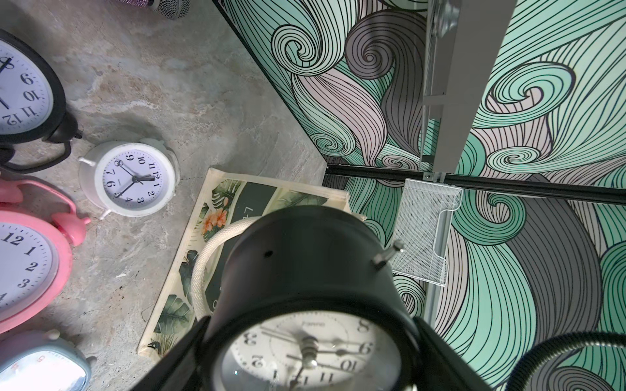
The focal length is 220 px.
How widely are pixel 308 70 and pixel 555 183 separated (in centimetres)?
71.2

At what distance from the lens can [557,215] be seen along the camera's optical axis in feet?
1.896

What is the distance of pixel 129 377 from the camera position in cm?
32.9

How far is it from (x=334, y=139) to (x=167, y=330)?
60.4cm

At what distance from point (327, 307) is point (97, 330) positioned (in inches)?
15.09

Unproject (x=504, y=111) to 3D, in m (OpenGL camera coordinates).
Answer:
(0.391, 0.164, -0.436)

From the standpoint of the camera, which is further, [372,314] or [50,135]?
[50,135]

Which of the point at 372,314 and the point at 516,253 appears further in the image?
the point at 516,253

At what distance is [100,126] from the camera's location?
0.263m

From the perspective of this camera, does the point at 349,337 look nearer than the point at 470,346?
Yes

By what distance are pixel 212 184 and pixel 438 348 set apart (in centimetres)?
39.2

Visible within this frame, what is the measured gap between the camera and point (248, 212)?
339 mm

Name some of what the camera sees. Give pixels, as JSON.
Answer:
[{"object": "black alarm clock", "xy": [305, 271]}]

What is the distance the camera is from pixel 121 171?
26.0 cm

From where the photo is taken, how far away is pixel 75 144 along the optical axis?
0.246 metres

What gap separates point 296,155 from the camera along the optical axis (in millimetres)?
648

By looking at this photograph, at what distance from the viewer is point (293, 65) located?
18.89 inches

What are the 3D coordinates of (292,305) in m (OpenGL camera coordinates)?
(-0.005, -0.029, -0.064)
